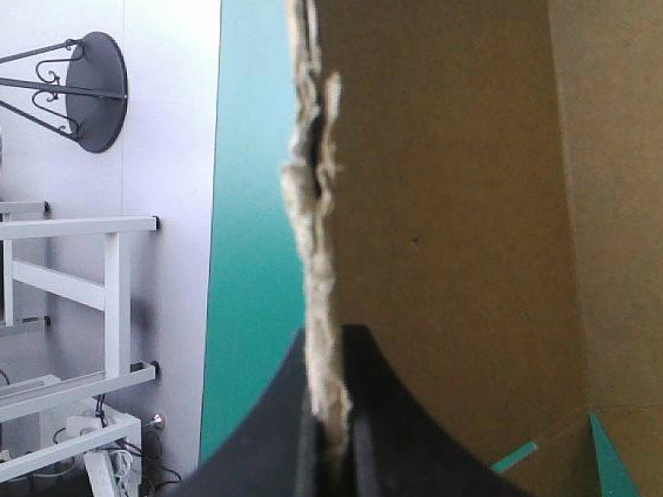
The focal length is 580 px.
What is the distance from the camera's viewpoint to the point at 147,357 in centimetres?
254.6

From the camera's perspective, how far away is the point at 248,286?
637 millimetres

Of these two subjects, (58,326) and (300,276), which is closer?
(300,276)

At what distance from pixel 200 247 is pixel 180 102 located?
0.58m

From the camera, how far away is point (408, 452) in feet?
0.24

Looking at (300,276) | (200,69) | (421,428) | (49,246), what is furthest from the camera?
(49,246)

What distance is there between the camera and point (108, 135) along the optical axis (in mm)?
2673

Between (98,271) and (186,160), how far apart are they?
0.85 meters

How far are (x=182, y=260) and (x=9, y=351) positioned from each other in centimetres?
197.2

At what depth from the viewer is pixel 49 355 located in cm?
326.4

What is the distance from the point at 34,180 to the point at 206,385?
3035 mm

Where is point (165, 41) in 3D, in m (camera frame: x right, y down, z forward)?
(-0.671, -0.837, 2.312)

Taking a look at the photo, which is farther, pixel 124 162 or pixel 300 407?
pixel 124 162

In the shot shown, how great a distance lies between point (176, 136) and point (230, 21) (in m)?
1.76

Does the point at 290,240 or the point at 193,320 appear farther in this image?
the point at 193,320

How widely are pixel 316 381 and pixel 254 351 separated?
556mm

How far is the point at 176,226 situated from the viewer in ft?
7.66

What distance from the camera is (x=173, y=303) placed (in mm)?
2382

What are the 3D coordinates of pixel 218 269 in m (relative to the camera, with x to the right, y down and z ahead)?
(-0.131, 0.024, 0.674)

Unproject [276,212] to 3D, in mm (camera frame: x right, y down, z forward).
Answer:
(-56, -38, 597)

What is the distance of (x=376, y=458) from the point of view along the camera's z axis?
73mm

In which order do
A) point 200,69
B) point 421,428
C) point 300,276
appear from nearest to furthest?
point 421,428 → point 300,276 → point 200,69

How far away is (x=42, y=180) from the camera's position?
3199mm
